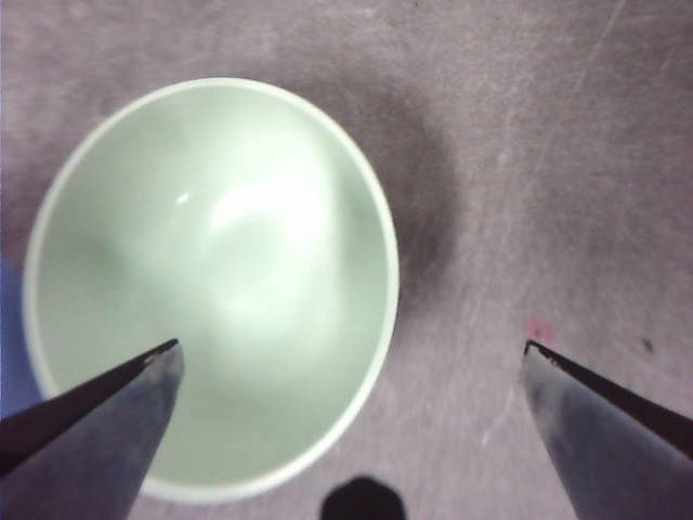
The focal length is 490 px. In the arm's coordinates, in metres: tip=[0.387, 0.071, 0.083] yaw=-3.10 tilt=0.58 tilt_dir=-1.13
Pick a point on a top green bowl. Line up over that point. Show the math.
Top green bowl: at (218, 221)
Where the gripper would land: (369, 350)
Offset right in the picture ≈ -0.081 m
Offset up in the picture ≈ 0.055 m
Picture right, in the arm's axes = (cos(yaw), sin(yaw)) = (cos(-3.10), sin(-3.10)) = (-0.999, -0.042)
Picture up, in the arm's axes = (-sin(yaw), cos(yaw)) = (0.042, -0.999)
Move = offset right × picture right + offset up × picture up = -0.081 × (-0.999, -0.042) + 0.055 × (0.042, -0.999) = (0.083, -0.052) m
Goal = tip + move = (0.387, 0.071) + (0.083, -0.052) = (0.470, 0.019) m
Length of the move = √(0.083² + (-0.052)²) = 0.098 m
Lined up to begin with (within 0.02 m)? 0.098 ≥ 0.02, so no
